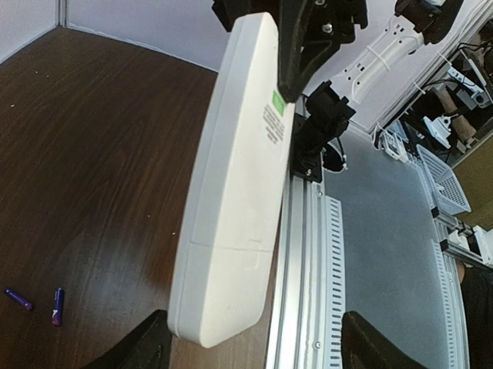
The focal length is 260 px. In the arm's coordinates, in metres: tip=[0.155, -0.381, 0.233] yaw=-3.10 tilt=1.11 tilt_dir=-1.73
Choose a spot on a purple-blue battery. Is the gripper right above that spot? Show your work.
Purple-blue battery: at (58, 294)
Spot straight below the gripper: (253, 327)
Error right in the image ~ -0.157 m
Error up in the image ~ 0.027 m
Image right, in the arm's axes = (cos(yaw), sin(yaw)) = (cos(-3.10), sin(-3.10)) = (-0.999, -0.042)
Image up, in the arm's axes = (-sin(yaw), cos(yaw)) = (0.042, -0.999)
Move = error right * image right + error up * image up = -0.157 * (-0.999, -0.042) + 0.027 * (0.042, -0.999) = (0.158, -0.020) m
Goal = tip + move = (0.155, -0.381) + (0.158, -0.020) = (0.313, -0.401) m
Distance to move = sqrt(0.158**2 + (-0.020)**2) = 0.159 m
Lined up (within 0.02 m)? 0.159 >= 0.02, so no
